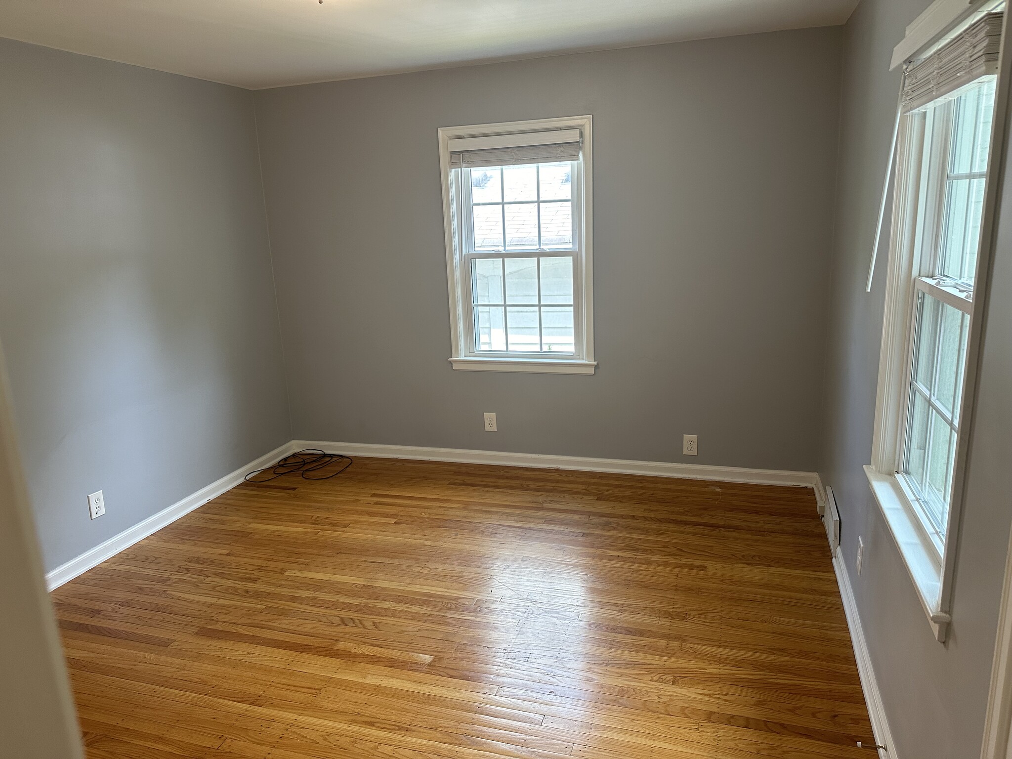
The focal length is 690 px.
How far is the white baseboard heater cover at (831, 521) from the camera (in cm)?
323.8
